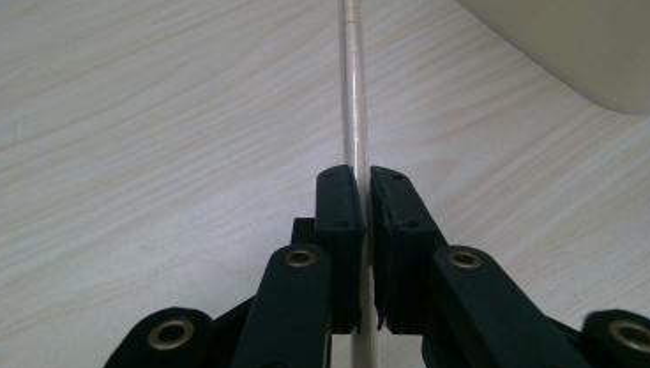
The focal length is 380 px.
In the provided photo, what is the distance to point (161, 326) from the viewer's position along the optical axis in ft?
0.20

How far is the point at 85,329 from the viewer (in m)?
0.16

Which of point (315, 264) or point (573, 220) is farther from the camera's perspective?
point (573, 220)

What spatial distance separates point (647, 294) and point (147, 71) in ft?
0.88

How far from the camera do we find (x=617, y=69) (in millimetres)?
170

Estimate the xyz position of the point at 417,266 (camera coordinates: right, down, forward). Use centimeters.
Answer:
(1.9, 1.7, 8.0)

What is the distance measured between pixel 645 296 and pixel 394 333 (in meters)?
0.13

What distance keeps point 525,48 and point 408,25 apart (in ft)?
0.22

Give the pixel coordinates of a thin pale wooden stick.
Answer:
(355, 82)

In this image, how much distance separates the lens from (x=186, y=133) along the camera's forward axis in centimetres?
20.3

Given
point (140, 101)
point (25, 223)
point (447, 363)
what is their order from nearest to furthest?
point (447, 363), point (25, 223), point (140, 101)

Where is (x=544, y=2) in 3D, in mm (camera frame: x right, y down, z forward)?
(105, -87, 181)

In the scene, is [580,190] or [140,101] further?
[140,101]

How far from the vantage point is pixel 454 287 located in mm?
66

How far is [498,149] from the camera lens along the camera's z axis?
0.18 m

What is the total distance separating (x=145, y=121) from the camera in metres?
0.21

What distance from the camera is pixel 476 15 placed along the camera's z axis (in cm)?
22.5

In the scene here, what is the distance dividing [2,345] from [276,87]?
0.558 feet
